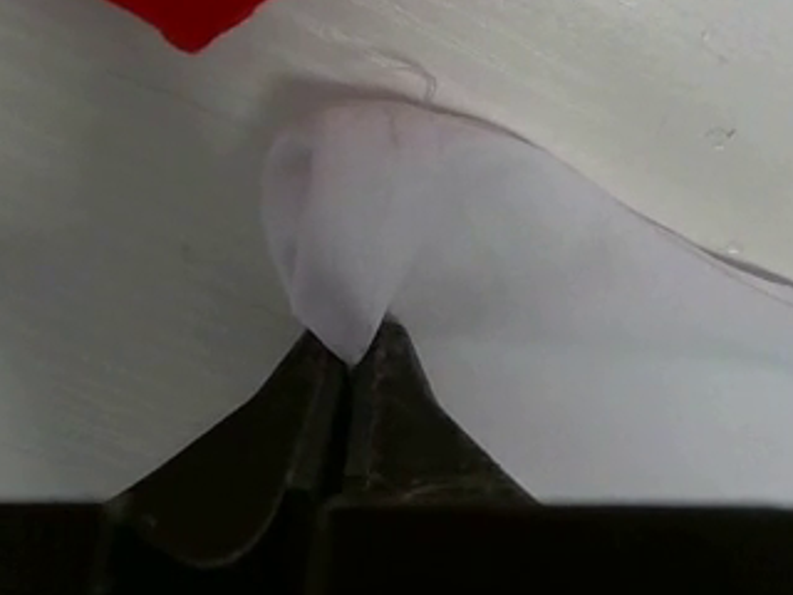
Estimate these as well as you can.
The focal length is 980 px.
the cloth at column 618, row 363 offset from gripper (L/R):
right by 4.3 centimetres
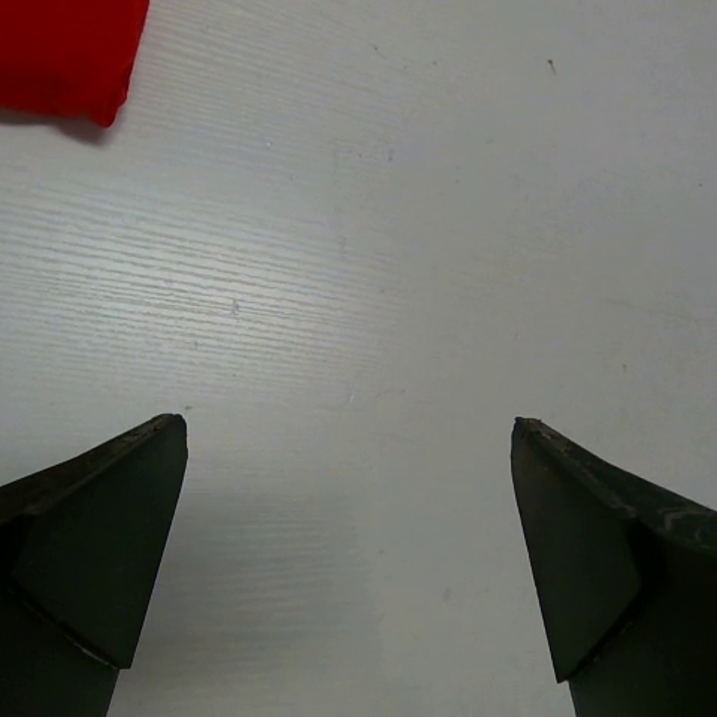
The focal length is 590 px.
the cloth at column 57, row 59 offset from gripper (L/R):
left by 11.7 centimetres
